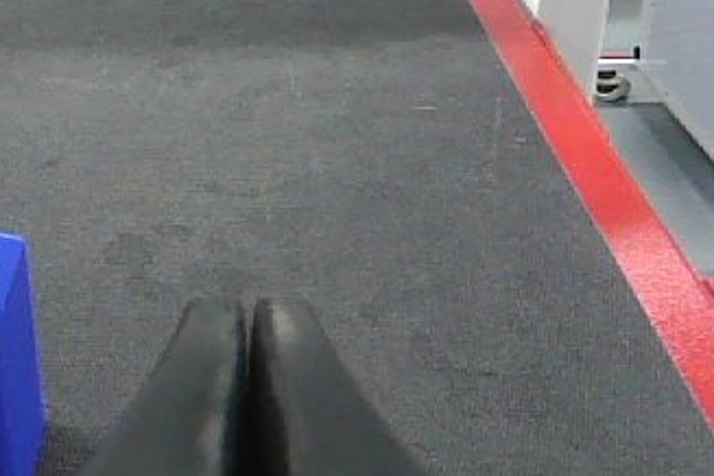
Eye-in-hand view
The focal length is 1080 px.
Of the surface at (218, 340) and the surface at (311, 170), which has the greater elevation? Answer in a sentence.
Of the surface at (218, 340) and the surface at (311, 170), the surface at (218, 340) is higher.
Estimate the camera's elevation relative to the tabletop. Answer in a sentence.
The camera is 0.244 meters above the tabletop.
